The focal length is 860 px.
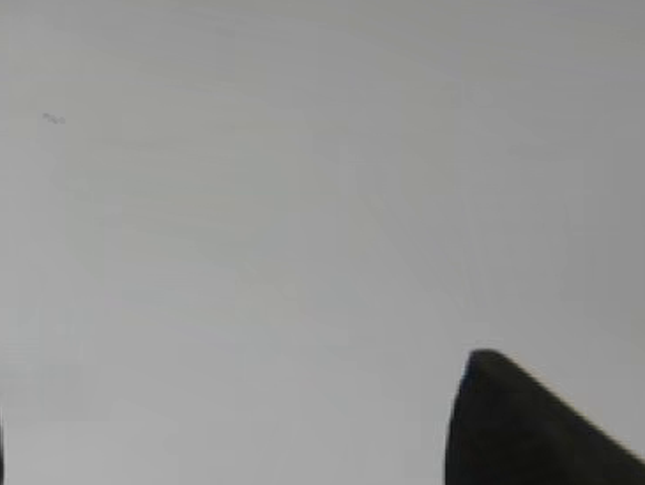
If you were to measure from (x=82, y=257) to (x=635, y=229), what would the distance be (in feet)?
0.852

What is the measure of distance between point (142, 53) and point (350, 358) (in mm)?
214

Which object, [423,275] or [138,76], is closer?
[423,275]

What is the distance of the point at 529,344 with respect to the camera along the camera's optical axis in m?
0.383

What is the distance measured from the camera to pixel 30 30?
472 mm

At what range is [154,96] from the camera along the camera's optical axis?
0.450m

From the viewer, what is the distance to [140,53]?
469 millimetres

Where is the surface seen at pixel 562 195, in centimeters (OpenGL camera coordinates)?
(11.6, 2.3, -43.8)

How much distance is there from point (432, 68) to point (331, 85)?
0.059 m

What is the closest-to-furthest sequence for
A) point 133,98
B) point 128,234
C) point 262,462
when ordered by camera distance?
point 262,462, point 128,234, point 133,98

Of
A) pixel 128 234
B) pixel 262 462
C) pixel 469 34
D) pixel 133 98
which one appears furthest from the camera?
pixel 469 34

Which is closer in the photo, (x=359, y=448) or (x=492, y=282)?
(x=359, y=448)

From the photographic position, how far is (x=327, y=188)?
425 mm

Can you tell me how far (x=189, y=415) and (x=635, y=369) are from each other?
7.41 inches

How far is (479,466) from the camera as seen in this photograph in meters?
0.112

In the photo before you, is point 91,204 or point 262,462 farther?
point 91,204

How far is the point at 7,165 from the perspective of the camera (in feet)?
1.348

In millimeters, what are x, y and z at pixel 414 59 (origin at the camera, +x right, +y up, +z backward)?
(50, 102, -490)

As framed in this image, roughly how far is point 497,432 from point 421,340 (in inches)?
10.68

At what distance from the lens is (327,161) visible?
435 millimetres

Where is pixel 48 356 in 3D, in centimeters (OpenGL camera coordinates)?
(-11.3, -4.7, -35.0)

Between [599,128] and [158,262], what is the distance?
243 mm

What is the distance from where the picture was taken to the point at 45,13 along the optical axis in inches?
18.96
